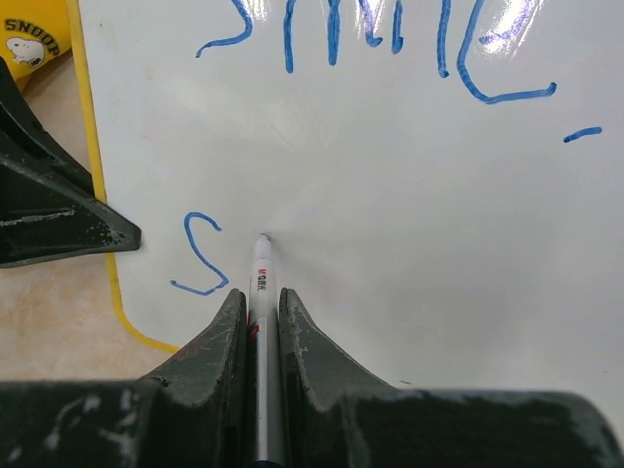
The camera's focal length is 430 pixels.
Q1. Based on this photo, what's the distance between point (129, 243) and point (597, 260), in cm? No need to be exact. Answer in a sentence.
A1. It comes to 22 cm.

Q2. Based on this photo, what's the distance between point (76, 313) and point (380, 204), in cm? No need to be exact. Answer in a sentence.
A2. It comes to 24 cm.

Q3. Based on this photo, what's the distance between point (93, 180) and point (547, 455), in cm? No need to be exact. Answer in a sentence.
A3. It comes to 23 cm.

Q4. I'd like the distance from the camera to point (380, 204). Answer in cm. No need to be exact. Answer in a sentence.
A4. The camera is 19 cm from point (380, 204).

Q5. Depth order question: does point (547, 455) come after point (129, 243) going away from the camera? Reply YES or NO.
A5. NO

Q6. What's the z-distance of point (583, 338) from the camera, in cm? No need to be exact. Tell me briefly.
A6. 21 cm, roughly.

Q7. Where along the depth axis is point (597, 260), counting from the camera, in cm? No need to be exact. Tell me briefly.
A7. About 19 cm from the camera.

